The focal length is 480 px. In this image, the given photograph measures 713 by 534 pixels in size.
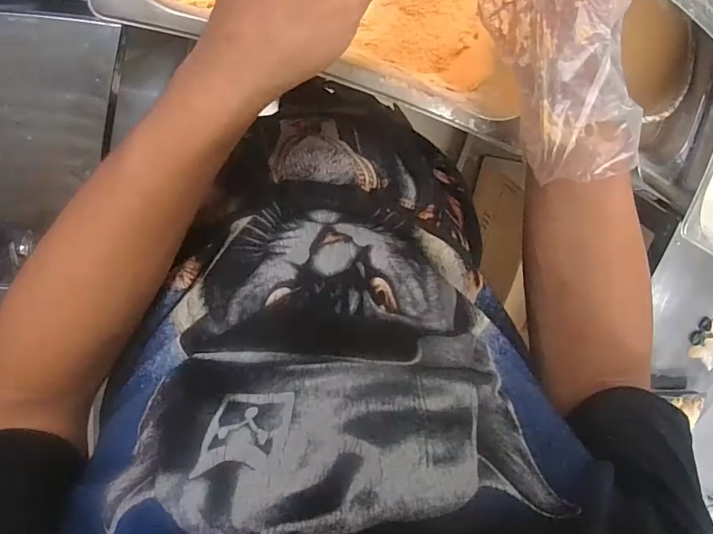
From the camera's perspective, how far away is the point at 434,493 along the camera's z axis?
112mm

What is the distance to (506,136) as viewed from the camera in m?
0.336

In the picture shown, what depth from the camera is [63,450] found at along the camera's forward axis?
0.674 ft

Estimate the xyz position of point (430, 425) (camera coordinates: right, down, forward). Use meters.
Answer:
(0.024, 0.048, 0.143)

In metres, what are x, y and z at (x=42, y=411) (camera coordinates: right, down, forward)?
(-0.169, 0.083, 0.216)

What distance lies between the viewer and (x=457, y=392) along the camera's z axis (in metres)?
0.170

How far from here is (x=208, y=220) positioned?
330mm

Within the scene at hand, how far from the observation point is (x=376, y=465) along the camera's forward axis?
12.3 centimetres

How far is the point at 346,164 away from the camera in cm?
33.6

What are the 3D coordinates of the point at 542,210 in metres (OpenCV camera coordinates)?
(0.118, -0.034, 0.288)

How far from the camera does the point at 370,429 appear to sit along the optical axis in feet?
0.450

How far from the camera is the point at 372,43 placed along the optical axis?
0.386 meters
